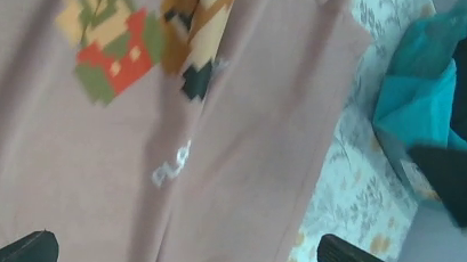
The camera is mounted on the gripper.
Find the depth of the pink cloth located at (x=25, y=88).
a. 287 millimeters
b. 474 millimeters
a.

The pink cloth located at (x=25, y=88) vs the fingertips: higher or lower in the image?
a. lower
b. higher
b.

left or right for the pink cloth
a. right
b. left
b.

